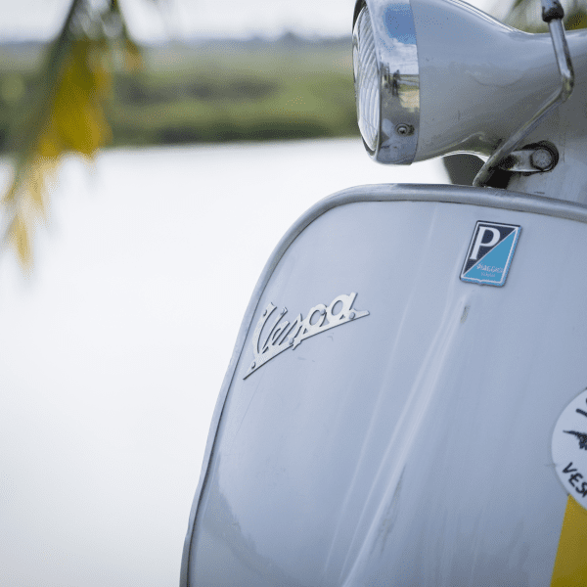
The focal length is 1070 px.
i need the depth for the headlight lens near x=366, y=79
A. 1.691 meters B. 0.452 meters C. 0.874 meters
C. 0.874 meters
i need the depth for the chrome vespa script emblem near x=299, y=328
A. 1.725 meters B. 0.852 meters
B. 0.852 meters
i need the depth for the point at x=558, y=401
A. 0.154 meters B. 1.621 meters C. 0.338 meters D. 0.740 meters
D. 0.740 meters
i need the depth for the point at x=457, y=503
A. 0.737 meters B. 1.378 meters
A. 0.737 meters
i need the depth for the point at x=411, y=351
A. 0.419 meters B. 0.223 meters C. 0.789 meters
C. 0.789 meters
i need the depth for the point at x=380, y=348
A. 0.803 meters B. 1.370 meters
A. 0.803 meters
